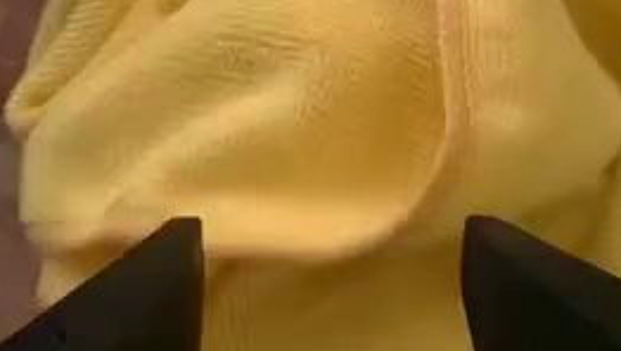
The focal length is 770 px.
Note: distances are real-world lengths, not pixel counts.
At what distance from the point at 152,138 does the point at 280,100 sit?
0.090 ft

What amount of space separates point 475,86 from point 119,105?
0.232 ft

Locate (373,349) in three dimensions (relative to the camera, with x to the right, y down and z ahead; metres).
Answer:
(0.014, 0.038, 0.173)

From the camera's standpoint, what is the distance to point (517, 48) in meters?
0.147

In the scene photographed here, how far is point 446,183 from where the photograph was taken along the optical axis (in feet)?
0.476

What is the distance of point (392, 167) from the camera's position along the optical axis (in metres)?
0.151

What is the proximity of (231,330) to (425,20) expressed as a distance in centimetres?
7.5

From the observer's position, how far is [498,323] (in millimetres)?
95

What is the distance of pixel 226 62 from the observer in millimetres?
153

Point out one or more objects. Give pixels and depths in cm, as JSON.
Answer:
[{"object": "crumpled yellow towel", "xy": [375, 96], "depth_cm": 15.1}]

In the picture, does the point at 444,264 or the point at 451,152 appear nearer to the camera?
the point at 451,152

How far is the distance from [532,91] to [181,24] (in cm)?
7.2

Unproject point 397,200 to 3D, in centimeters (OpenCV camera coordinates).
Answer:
(1.6, 0.4, 14.8)

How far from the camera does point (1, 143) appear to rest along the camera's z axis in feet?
0.834

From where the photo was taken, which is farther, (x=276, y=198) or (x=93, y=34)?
(x=93, y=34)

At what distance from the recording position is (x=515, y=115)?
0.146 m

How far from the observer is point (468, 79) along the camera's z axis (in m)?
0.145
